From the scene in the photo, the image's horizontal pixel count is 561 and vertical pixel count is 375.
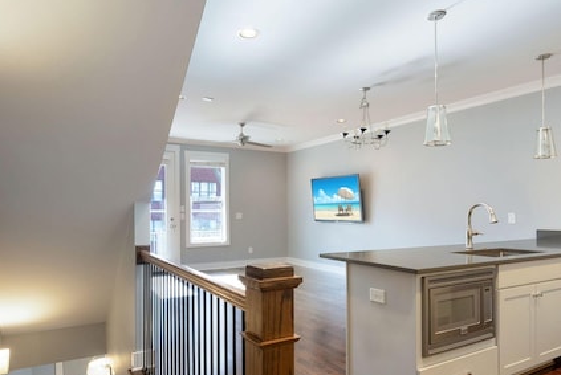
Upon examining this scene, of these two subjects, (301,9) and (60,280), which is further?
(60,280)

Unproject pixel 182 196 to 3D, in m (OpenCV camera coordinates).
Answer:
(-1.87, 0.20, 7.46)

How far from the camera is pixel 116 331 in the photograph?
4290mm

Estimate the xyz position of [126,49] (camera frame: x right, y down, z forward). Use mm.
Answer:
(-787, -703, 2059)

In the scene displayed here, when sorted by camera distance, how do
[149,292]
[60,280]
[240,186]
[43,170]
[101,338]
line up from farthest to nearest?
1. [240,186]
2. [101,338]
3. [60,280]
4. [149,292]
5. [43,170]

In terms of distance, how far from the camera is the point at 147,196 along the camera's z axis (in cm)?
334

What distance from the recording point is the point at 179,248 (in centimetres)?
740

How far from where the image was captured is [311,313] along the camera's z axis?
4483mm

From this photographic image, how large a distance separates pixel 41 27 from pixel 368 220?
550cm

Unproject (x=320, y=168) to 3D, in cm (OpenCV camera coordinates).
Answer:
(80, -35, 758)

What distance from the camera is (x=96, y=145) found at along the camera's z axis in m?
2.59

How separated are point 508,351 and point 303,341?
1.76 m

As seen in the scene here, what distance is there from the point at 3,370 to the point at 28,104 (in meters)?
3.08

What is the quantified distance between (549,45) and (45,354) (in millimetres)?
6267

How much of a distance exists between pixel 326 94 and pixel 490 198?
2417mm

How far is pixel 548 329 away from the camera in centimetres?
276

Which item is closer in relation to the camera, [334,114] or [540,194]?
[540,194]

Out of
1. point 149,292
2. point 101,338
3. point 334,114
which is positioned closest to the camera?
point 149,292

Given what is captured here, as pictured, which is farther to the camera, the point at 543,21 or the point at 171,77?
the point at 543,21

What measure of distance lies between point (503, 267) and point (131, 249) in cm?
304

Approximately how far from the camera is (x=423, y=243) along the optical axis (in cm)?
553

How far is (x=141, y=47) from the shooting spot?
2.06 m

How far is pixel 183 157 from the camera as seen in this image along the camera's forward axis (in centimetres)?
749
